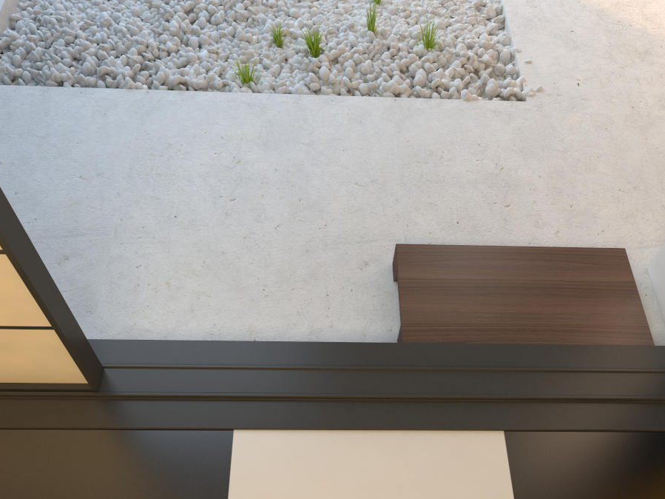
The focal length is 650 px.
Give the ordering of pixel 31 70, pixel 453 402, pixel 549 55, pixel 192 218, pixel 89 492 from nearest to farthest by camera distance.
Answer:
pixel 89 492
pixel 453 402
pixel 192 218
pixel 31 70
pixel 549 55

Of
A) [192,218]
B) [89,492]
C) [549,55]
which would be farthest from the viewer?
[549,55]

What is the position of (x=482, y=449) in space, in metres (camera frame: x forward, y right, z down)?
(1.54, 0.36, 0.48)

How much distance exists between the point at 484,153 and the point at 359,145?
0.45 meters

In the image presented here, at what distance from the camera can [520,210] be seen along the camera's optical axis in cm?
219

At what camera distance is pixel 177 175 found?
2239 mm

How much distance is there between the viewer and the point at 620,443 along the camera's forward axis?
156 centimetres

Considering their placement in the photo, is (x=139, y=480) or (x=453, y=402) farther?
(x=453, y=402)

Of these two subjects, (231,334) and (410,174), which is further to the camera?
(410,174)

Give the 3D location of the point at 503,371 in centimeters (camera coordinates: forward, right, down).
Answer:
(165, 44, 31)

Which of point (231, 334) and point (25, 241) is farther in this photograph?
point (231, 334)

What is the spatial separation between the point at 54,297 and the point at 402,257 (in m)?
0.98

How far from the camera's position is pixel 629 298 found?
6.12 feet

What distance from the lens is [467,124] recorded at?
8.02 feet

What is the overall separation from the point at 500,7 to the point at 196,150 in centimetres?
152

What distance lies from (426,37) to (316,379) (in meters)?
1.64

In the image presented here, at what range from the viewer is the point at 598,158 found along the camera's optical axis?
236cm

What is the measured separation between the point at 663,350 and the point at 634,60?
1477mm

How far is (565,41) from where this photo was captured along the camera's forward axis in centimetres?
277

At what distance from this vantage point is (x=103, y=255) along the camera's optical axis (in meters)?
2.03

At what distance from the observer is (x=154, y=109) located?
243 centimetres

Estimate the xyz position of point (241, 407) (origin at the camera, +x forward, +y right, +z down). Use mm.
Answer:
(1581, -224, 387)

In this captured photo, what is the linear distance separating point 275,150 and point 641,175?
4.24 feet
